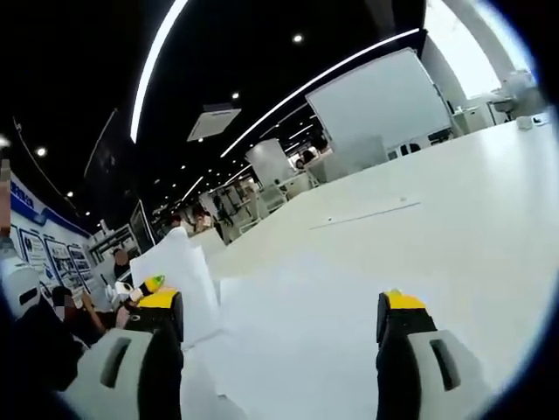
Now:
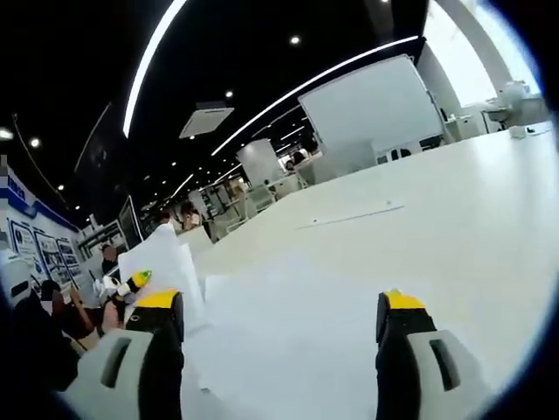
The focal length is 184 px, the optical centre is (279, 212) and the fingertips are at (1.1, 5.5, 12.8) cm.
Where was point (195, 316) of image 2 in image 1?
[210, 320]
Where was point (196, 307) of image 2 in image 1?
[212, 311]
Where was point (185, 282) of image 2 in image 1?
[199, 285]
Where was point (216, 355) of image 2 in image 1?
[231, 360]
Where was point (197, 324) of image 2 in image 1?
[213, 328]
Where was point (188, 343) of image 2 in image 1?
[200, 347]
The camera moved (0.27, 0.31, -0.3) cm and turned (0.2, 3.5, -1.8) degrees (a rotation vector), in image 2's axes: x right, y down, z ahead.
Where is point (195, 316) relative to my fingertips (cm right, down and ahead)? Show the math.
In image 1: (210, 320)
Lens distortion: too large to triangulate
Depth by eye ≈ 23.7 cm
Right of the camera ≈ -13.5 cm
Down from the camera ≈ 16.5 cm
Offset = (right, down, depth) − fingertips = (-13.5, 16.5, 23.7) − (1.1, 5.5, 12.8) = (-14.6, 11.0, 10.9) cm
Between the fingers? no
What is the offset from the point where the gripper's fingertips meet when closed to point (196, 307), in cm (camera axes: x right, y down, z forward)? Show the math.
In image 1: (212, 311)
Lens distortion: too large to triangulate
Depth by eye ≈ 25.2 cm
Right of the camera ≈ -13.6 cm
Down from the camera ≈ 15.6 cm
Offset = (right, down, depth) − fingertips = (-13.6, 15.6, 25.2) − (1.1, 5.5, 12.8) = (-14.7, 10.1, 12.4) cm
Between the fingers? no
